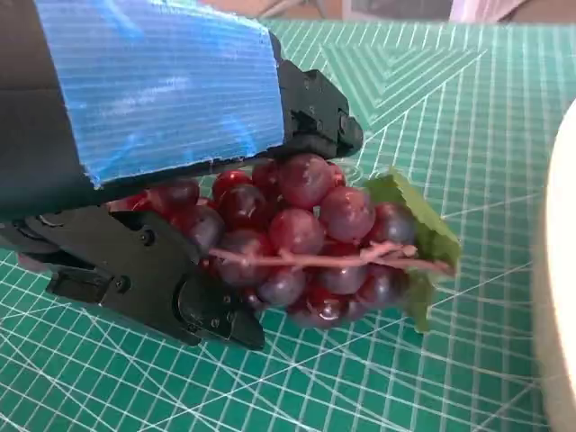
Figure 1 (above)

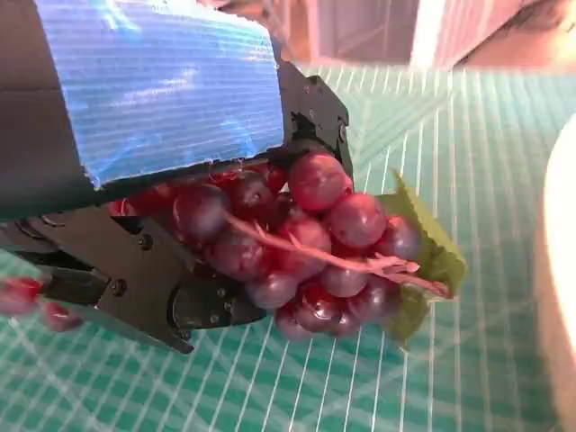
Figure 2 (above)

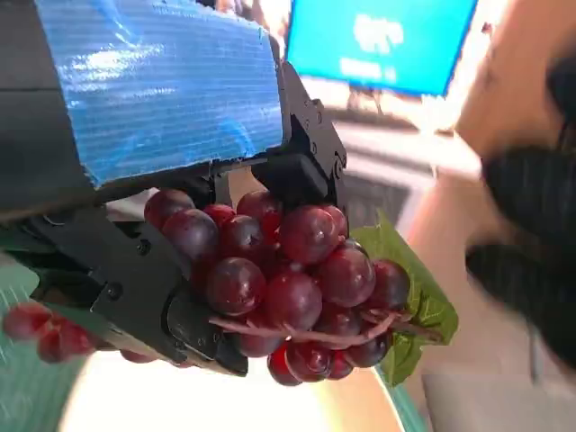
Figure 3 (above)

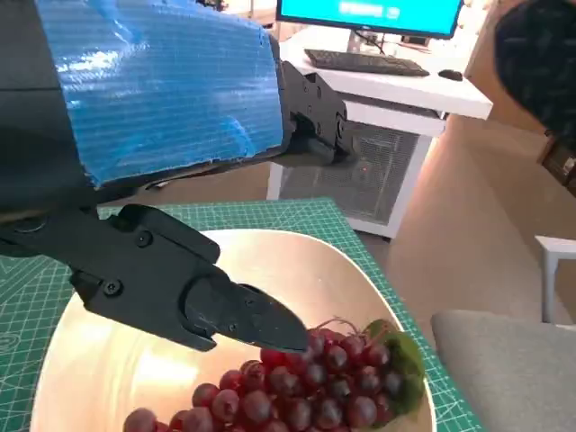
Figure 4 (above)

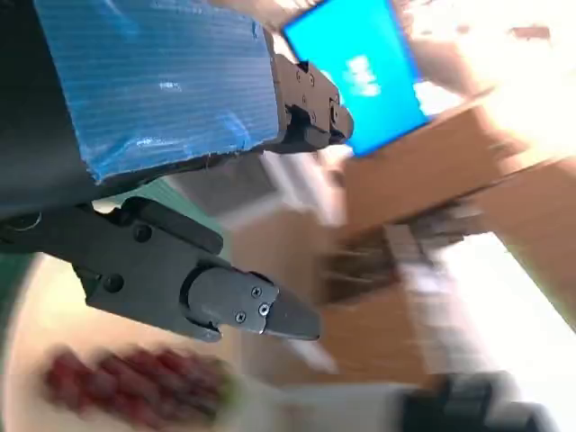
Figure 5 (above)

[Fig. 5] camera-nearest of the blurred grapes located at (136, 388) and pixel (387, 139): The blurred grapes located at (136, 388)
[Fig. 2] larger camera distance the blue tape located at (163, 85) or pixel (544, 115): Pixel (544, 115)
